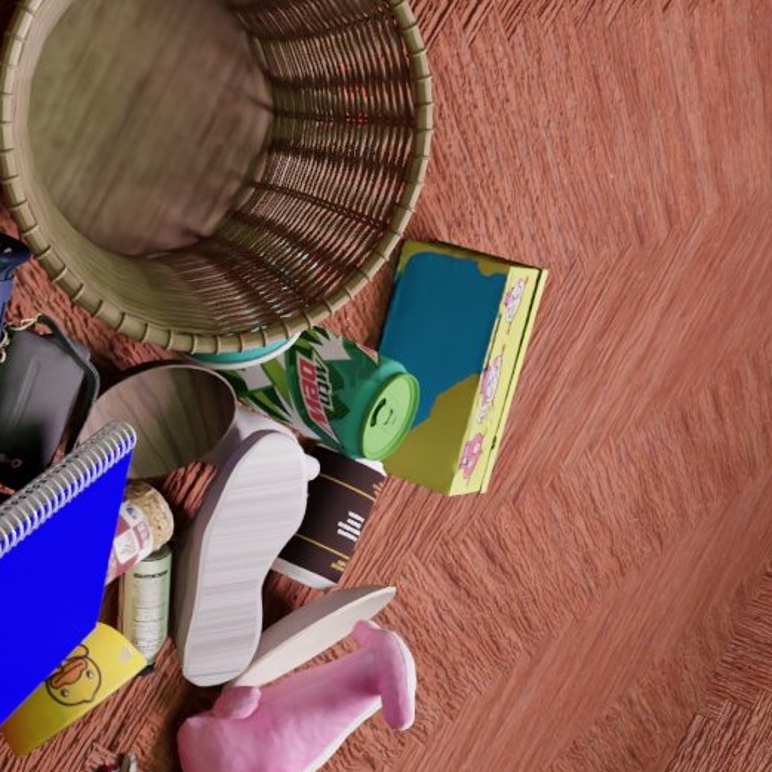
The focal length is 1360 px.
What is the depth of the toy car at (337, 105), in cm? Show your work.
Endpoints: (340, 60), (340, 145)
True span ≈ 6.6 cm
Span in the image = 145 − 60 = 85 px
Depth = focal length × true span ÷ span in the image = 1360 × 6.6 ÷ 85 = 105.6 cm
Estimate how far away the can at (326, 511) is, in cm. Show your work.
Endpoints: (351, 457), (306, 585)
True span ≈ 12.4 cm
Span in the image = √((351 − 306)² + (585 − 457)²) = 136 px
Depth = focal length × true span ÷ span in the image = 1360 × 12.4 ÷ 136 = 124.0 cm
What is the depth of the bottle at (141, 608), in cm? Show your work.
Endpoints: (153, 551), (147, 670)
True span ≈ 9.6 cm
Span in the image = √((153 − 147)² + (670 − 551)²) = 119 px
Depth = focal length × true span ÷ span in the image = 1360 × 9.6 ÷ 119 = 109.7 cm
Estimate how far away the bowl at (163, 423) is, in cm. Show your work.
Endpoints: (85, 421), (233, 421)
True span ≈ 10.8 cm
Span in the image = 233 − 85 = 148 px
Depth = focal length × true span ÷ span in the image = 1360 × 10.8 ÷ 148 = 99.2 cm
